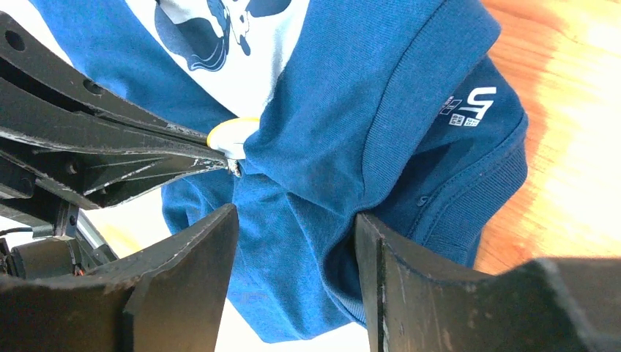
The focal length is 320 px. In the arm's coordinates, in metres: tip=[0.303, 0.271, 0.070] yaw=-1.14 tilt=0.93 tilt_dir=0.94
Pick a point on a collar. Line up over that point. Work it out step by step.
Collar: pixel (469, 192)
Spot straight below the gripper: (315, 205)
Gap right in the image ~ 0.070 m
Gap up in the image ~ 0.012 m
Image right, in the arm's axes = (cos(yaw), sin(yaw)) = (cos(-1.14), sin(-1.14)) = (0.418, -0.909)
Image up, in the arm's axes = (-sin(yaw), cos(yaw)) = (0.909, 0.418)
Move = gap right * image right + gap up * image up = 0.070 * (0.418, -0.909) + 0.012 * (0.909, 0.418) = (0.040, -0.059) m
New position = tip + move = (0.303, 0.271) + (0.040, -0.059) = (0.343, 0.212) m
Distance to move = sqrt(0.040**2 + (-0.059)**2) = 0.071 m
Lined up already (within 0.02 m)? 0.071 >= 0.02, so no
